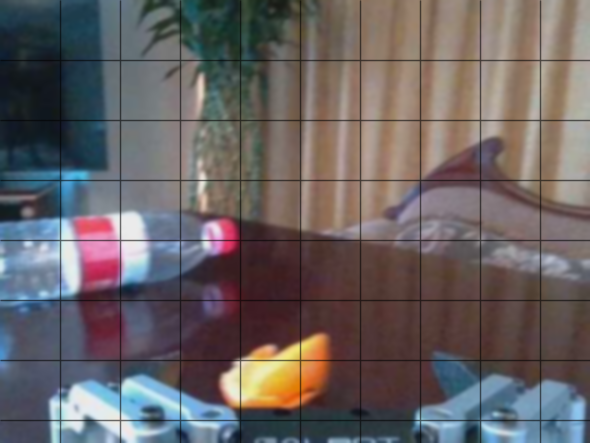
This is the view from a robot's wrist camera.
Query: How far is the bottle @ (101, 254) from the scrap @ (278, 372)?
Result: ~0.21 m
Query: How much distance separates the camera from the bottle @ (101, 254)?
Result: Roughly 0.40 m.
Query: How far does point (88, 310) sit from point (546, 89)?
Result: I get 2.05 m.
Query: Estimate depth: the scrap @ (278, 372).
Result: Around 0.25 m.
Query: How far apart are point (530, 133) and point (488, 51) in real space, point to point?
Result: Best guess: 0.37 m.
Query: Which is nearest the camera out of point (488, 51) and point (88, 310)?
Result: The closer one is point (88, 310).
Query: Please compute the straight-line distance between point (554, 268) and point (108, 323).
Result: The distance is about 1.27 m.
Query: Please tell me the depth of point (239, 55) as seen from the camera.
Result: Roughly 2.04 m.
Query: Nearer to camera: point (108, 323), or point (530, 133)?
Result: Point (108, 323) is closer to the camera.
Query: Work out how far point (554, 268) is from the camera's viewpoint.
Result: About 1.36 m from the camera.
